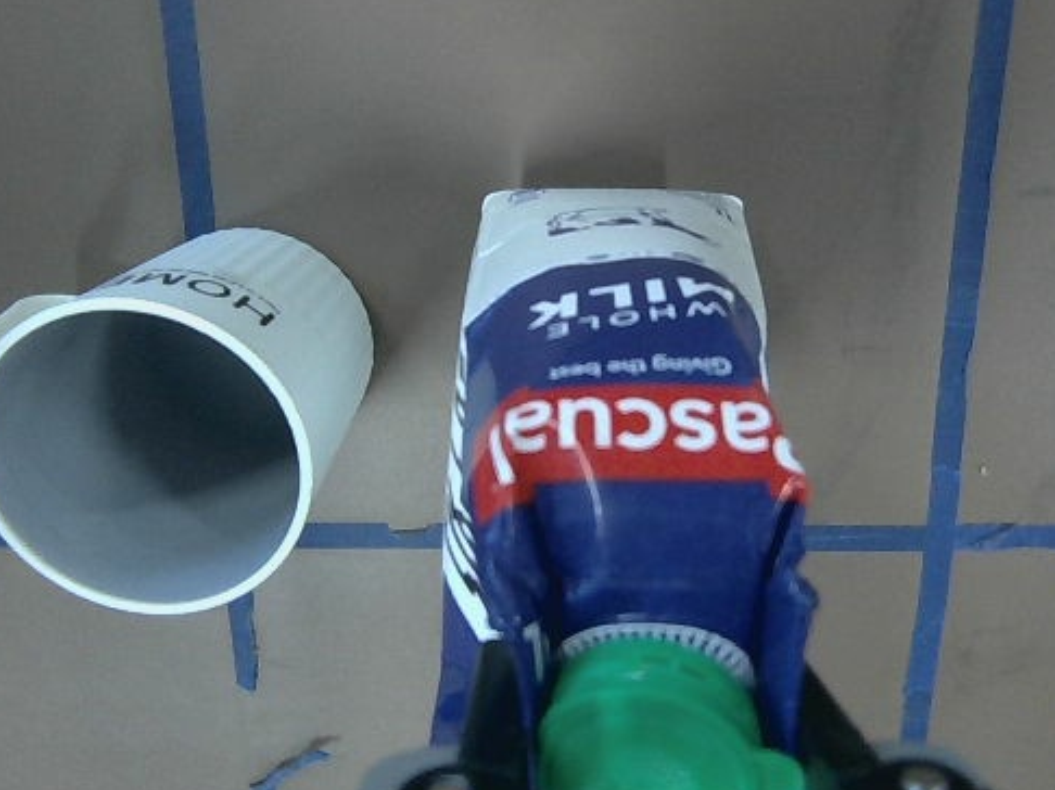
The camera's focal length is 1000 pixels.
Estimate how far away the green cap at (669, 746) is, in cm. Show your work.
Physical span ≈ 2.9 cm
Edge pixels: (541, 746), (765, 746)
Span in the image = 765 - 541 = 224 px
Distance from the camera = focal length × physical span / span in the image = 1000 × 2.9 / 224 = 12.9 cm
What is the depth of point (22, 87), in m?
0.31
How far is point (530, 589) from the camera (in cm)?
13.4
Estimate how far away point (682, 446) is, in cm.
14.2
